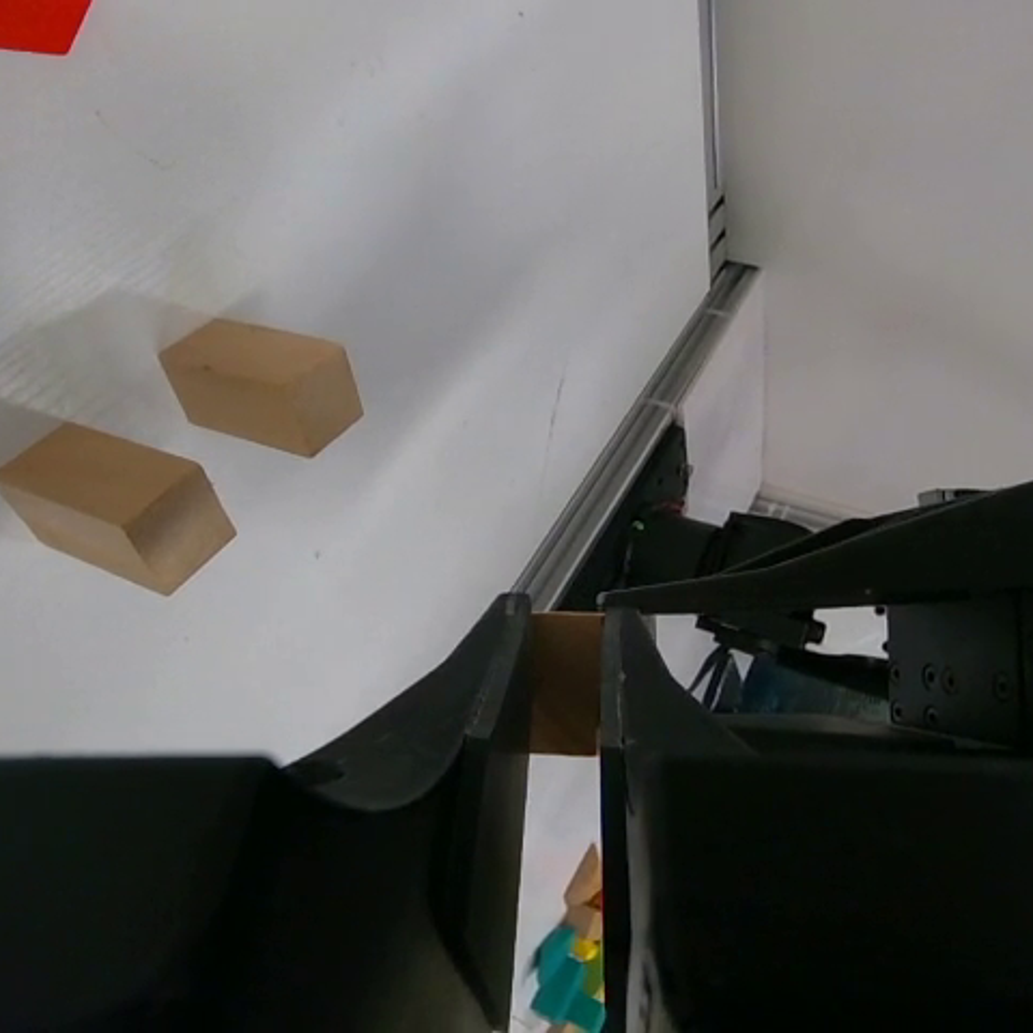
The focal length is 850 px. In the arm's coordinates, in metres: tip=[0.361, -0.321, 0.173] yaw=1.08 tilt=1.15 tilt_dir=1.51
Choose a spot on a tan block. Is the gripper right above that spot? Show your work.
Tan block: pixel (130, 506)
Spot straight below the gripper: (117, 482)
Offset right in the image ≈ -0.003 m
Offset up in the image ≈ -0.004 m
Image right, in the arm's axes = (cos(yaw), sin(yaw)) = (cos(1.08), sin(1.08)) = (0.471, 0.882)
Image up, in the arm's axes = (-sin(yaw), cos(yaw)) = (-0.882, 0.471)
Move = offset right × image right + offset up × image up = -0.003 × (0.471, 0.882) + (-0.004) × (-0.882, 0.471) = (0.002, -0.005) m
Target = tip + move = (0.361, -0.321) + (0.002, -0.005) = (0.363, -0.326) m
Length of the move = √(0.002² + (-0.005)²) = 0.005 m
Lined up (within 0.02 m)? 0.005 < 0.02, so yes
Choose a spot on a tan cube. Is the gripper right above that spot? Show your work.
Tan cube: pixel (263, 386)
Spot straight below the gripper: (117, 482)
Offset right in the image ≈ 0.045 m
Offset up in the image ≈ 0.011 m
Image right, in the arm's axes = (cos(yaw), sin(yaw)) = (cos(1.08), sin(1.08)) = (0.471, 0.882)
Image up, in the arm's axes = (-sin(yaw), cos(yaw)) = (-0.882, 0.471)
Move = offset right × image right + offset up × image up = 0.045 × (0.471, 0.882) + 0.011 × (-0.882, 0.471) = (0.011, 0.045) m
Target = tip + move = (0.361, -0.321) + (0.011, 0.045) = (0.372, -0.276) m
Length of the move = √(0.011² + 0.045²) = 0.046 m
Lined up (within 0.02 m)? 0.046 ≥ 0.02, so no
